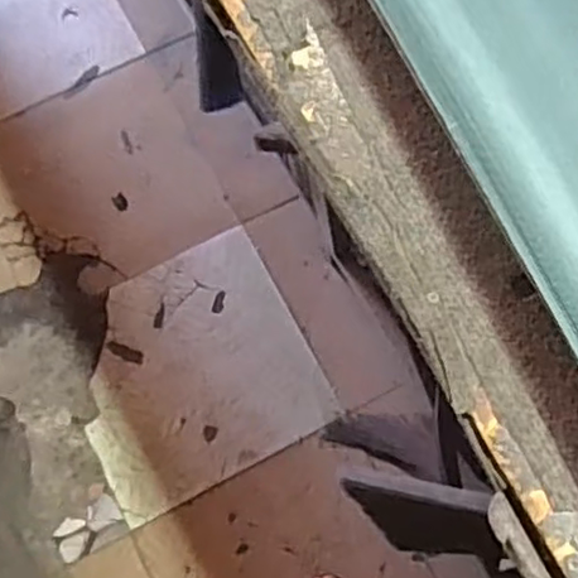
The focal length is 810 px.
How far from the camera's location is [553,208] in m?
0.417

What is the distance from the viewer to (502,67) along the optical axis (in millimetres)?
448

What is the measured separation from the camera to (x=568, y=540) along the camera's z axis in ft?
1.337

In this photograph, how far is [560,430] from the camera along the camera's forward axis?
42.4 cm

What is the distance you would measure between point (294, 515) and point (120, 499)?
11.17 inches

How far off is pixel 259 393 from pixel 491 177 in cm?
99.0

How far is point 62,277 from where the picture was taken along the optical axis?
147.0 cm

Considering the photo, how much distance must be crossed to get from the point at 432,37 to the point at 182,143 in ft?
3.635

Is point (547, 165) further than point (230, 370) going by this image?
No

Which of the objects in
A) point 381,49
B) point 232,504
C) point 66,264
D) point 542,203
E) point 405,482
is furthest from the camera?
point 66,264

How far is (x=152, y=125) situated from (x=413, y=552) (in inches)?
34.95

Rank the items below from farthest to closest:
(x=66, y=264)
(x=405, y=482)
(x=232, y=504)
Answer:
(x=66, y=264) > (x=232, y=504) > (x=405, y=482)

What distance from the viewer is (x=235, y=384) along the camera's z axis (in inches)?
54.65

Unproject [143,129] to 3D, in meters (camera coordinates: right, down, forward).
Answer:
(-0.260, -0.288, 1.540)

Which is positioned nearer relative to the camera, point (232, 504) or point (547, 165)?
point (547, 165)

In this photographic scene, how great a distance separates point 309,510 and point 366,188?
0.908m

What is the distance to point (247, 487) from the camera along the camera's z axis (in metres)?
1.322

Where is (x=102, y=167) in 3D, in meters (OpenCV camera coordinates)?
(-0.329, -0.216, 1.525)

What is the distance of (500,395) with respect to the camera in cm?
43.6

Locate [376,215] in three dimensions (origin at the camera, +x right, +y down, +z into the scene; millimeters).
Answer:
(53, -43, 476)

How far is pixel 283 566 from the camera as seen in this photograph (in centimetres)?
125.2

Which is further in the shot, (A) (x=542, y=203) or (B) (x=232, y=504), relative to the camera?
(B) (x=232, y=504)

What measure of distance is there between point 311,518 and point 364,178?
2.985 ft
